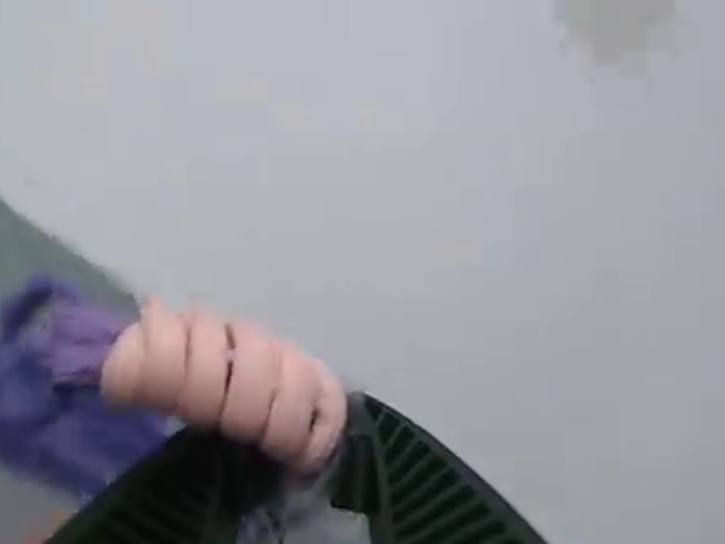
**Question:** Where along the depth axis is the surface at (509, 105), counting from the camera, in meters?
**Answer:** approximately 0.475 m

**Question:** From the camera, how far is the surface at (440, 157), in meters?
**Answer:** approximately 0.496 m

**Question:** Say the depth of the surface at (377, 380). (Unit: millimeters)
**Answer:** approximately 562 mm

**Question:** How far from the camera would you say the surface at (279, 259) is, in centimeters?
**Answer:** approximately 54.8 cm

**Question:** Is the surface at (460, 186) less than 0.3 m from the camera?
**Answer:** nope

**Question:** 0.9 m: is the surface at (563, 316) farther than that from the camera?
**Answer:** nope

